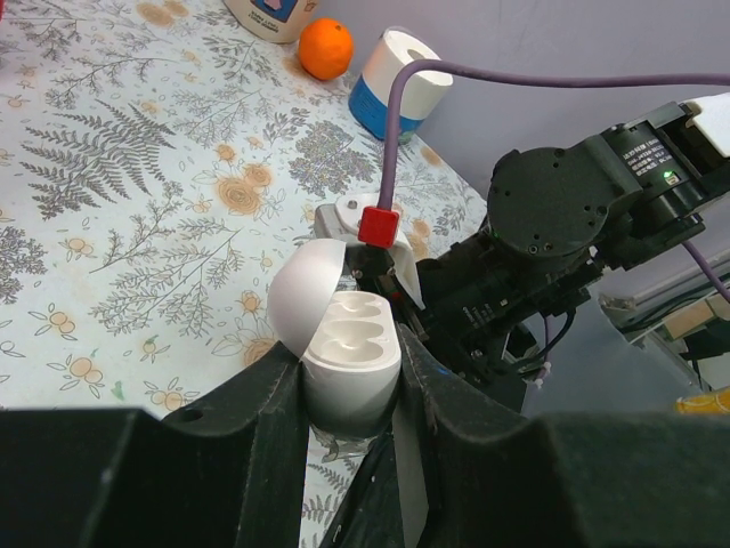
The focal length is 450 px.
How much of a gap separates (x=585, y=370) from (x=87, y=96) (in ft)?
2.202

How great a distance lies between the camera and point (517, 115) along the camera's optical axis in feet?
2.243

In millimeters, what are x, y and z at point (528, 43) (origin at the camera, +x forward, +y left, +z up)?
(624, -243, 330)

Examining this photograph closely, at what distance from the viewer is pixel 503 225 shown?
22.3 centimetres

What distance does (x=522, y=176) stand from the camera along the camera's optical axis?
0.737ft

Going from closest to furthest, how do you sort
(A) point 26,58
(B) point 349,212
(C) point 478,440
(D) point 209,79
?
1. (C) point 478,440
2. (B) point 349,212
3. (A) point 26,58
4. (D) point 209,79

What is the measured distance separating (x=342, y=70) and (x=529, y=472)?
666 mm

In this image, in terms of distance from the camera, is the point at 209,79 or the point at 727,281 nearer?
the point at 209,79

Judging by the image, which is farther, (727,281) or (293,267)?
(727,281)

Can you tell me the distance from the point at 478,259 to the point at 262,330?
0.183 m

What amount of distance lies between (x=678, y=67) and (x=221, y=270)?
624mm

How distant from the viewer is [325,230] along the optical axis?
0.826ft

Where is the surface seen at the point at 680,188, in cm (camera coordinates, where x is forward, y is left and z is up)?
(26.2, -19.2, 5.3)

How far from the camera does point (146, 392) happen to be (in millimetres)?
295

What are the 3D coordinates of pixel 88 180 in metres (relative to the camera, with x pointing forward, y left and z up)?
(0.354, 0.214, 0.077)

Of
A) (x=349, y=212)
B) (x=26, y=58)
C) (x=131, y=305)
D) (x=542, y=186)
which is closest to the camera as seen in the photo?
(x=542, y=186)

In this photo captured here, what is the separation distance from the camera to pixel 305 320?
0.332 ft

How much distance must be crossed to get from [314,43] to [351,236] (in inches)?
17.81

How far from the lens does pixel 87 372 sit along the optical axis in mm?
282

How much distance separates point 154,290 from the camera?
0.336m

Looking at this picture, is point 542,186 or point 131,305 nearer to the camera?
point 542,186

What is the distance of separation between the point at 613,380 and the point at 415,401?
0.673m

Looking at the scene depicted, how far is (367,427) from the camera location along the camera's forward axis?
10.5 centimetres
